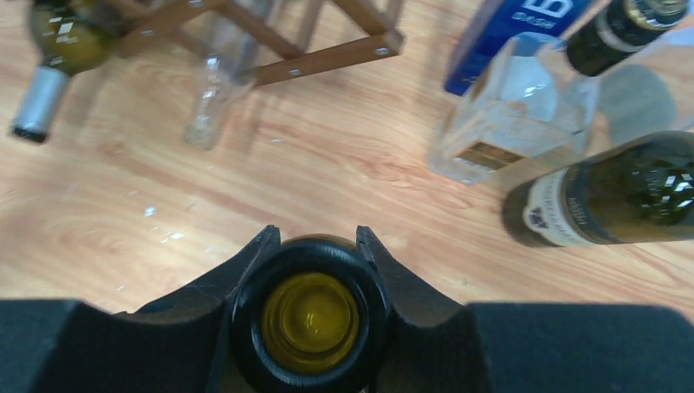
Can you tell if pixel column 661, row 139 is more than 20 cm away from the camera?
Yep
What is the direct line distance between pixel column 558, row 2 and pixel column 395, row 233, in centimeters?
25.7 cm
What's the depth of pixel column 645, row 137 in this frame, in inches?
10.8 in
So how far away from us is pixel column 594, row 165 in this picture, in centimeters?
30.0 cm
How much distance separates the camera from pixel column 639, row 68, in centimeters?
33.5 cm
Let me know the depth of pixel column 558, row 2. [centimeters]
28.4 cm
